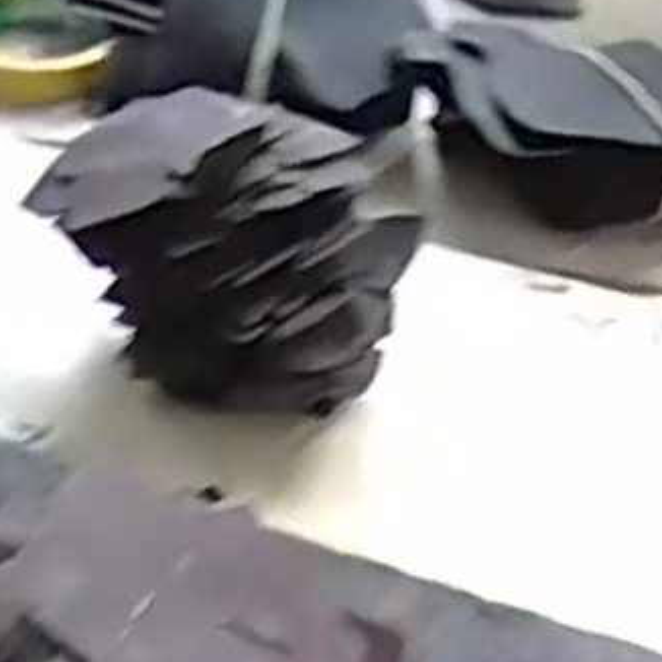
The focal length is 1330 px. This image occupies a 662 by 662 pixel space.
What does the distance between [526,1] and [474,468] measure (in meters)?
0.380

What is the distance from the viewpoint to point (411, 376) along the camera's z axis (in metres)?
0.563

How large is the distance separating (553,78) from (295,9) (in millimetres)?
128

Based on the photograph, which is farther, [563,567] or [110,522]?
[563,567]

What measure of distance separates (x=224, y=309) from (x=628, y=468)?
18.3 cm

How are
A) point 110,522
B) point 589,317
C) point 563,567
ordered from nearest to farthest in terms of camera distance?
point 110,522
point 563,567
point 589,317

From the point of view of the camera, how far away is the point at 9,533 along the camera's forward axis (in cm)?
38.7

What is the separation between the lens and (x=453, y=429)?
0.556 meters

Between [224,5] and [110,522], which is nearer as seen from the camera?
[110,522]

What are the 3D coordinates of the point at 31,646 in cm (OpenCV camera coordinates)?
(-7.3, 7.8, 31.9)

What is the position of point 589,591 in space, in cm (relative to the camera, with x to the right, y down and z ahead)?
(9.7, 9.8, 50.4)

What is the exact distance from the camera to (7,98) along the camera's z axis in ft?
2.258

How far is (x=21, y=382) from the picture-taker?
0.511 meters

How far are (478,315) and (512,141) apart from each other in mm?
86

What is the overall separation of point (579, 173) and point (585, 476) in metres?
0.157

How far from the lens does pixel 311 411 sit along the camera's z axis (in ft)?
1.664

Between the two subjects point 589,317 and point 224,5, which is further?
point 224,5

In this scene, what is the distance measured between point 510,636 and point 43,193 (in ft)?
0.778

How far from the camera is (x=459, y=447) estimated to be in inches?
21.58

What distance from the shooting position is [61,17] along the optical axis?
0.719m

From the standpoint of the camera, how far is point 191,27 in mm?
681

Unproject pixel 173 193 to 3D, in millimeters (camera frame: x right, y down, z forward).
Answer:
(-56, -49, 471)

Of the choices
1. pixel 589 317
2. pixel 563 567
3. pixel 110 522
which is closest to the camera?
pixel 110 522
